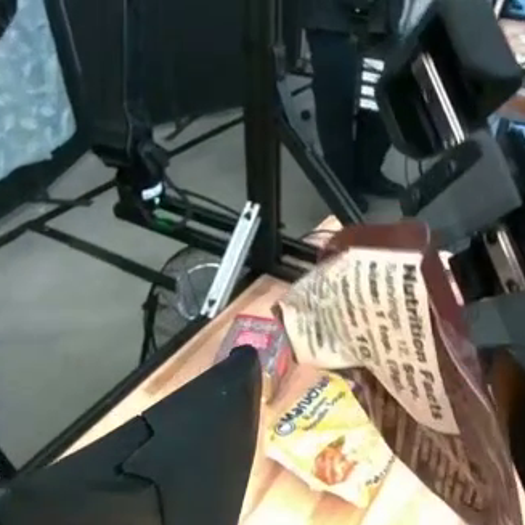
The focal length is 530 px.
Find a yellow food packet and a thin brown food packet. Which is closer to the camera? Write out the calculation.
Yellow food packet: at (326, 442), depth ≈ 46.3 cm
Thin brown food packet: at (408, 331), depth ≈ 10.1 cm
Compare the depths: 10.1 < 46.3
Answer: thin brown food packet
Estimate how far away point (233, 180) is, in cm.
271.7
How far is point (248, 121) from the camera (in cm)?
59.9
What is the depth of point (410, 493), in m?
0.474
